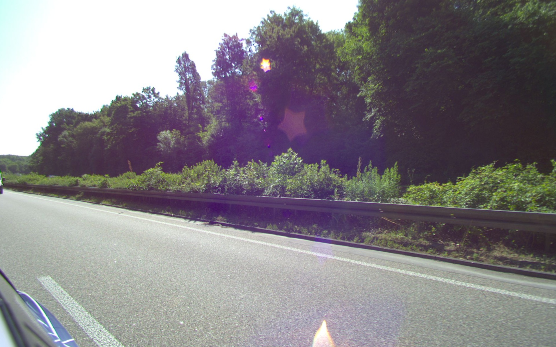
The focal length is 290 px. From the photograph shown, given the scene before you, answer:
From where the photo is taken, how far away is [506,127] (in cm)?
1802

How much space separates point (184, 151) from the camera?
42.4 meters

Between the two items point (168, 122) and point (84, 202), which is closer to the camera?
point (84, 202)

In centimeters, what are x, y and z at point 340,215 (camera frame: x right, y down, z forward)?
(162, 100, 694)

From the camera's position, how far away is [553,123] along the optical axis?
17.0 metres

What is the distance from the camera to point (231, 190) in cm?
942

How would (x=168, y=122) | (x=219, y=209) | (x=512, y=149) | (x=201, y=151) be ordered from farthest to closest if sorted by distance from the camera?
(x=168, y=122), (x=201, y=151), (x=512, y=149), (x=219, y=209)

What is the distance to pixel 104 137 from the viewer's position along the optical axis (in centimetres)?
6065

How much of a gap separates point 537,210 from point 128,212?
42.6 ft

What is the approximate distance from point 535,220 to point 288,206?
16.1 ft

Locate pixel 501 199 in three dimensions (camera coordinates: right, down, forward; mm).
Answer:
(4108, 480, 5204)

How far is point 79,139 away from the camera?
65.5 metres

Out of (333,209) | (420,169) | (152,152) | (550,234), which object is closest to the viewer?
(550,234)

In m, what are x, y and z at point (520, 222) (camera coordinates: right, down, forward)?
(3.97, 0.78, 4.64)

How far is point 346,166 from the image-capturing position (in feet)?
83.9

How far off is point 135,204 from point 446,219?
1307 cm

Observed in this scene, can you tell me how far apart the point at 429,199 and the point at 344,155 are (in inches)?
760

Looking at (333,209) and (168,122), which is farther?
(168,122)

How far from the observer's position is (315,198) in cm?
812

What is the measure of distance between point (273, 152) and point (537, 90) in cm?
2049

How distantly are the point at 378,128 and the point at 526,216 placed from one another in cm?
1788

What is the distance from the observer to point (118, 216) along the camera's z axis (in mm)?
11032
